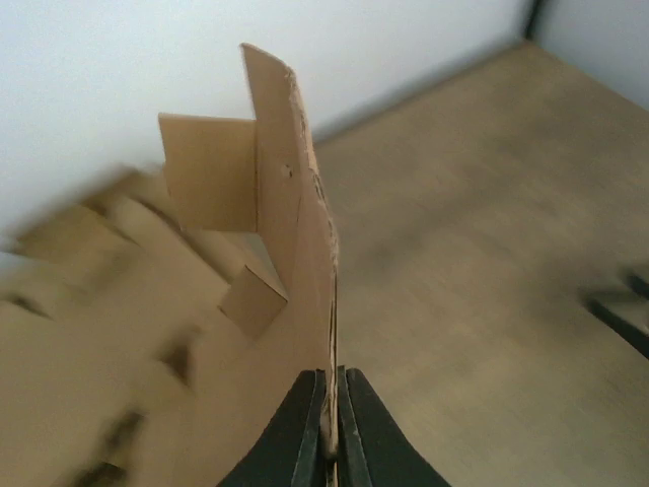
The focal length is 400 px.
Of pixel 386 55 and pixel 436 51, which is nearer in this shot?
pixel 386 55

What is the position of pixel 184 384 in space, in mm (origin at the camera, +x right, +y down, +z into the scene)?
(-148, 141, 406)

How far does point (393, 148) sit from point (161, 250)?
1.219ft

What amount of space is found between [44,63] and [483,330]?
555 millimetres

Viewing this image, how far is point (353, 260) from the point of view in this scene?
0.53 m

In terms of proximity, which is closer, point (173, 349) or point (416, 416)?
point (416, 416)

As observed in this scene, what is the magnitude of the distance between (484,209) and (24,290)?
2.001ft

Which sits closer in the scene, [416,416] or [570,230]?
[416,416]

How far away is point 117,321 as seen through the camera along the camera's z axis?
1.594 feet

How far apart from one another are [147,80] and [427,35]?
1.472 ft

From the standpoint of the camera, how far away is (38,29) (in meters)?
0.39

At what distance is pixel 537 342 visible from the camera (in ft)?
1.45

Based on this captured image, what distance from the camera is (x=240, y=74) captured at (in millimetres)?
534

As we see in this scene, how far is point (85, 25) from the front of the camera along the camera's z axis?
0.40m

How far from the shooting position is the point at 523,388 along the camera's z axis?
0.42 metres

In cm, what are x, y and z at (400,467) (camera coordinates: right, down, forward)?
(1.0, 2.9, 5.3)

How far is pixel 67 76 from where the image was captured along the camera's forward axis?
42.7 cm
